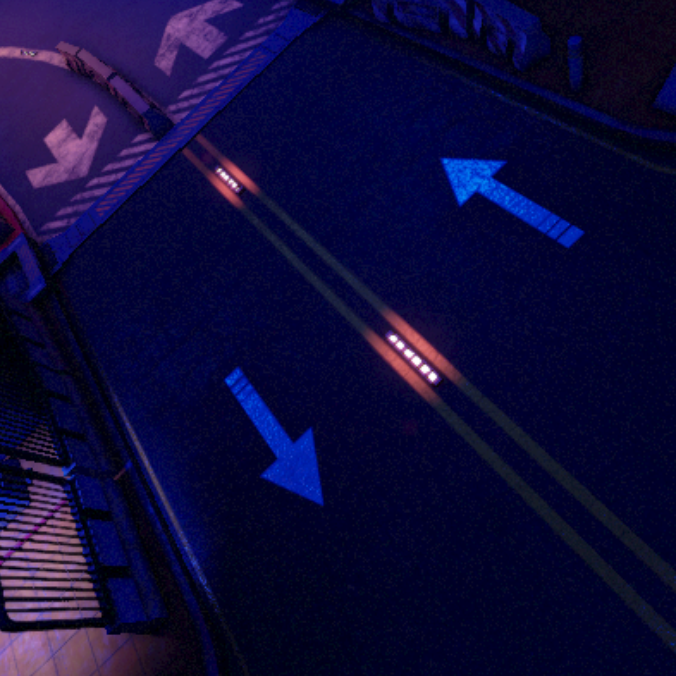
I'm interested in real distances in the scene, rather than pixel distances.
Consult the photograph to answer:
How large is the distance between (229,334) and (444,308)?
408 cm

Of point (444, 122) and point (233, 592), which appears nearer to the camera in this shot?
point (233, 592)

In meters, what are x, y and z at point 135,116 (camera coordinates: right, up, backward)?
(-5.58, 6.11, -14.08)

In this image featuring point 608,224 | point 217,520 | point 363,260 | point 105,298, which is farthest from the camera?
point 105,298

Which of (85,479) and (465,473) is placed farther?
(85,479)

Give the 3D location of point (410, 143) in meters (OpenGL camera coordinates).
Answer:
(1.40, 3.86, -10.57)

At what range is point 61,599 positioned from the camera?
734cm

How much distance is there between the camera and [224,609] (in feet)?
28.4

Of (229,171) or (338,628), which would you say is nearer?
(338,628)

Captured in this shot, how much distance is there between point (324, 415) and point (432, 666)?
11.7ft

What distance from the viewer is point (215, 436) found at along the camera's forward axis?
32.1ft

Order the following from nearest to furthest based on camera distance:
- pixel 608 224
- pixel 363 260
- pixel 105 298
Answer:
1. pixel 608 224
2. pixel 363 260
3. pixel 105 298

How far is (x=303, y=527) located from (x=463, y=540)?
2.34 metres

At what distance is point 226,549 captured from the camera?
353 inches

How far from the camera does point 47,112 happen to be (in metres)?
16.7

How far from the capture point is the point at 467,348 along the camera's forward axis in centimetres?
870

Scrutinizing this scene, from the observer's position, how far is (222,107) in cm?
1313

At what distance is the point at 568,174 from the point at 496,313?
270cm

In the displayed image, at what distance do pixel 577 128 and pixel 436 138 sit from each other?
7.94 feet

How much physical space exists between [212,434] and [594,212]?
7.28 meters

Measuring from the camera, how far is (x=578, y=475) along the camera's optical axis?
7.59 meters

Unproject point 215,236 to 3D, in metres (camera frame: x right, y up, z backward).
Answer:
(-2.68, 2.25, -11.62)

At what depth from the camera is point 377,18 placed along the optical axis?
1187 centimetres
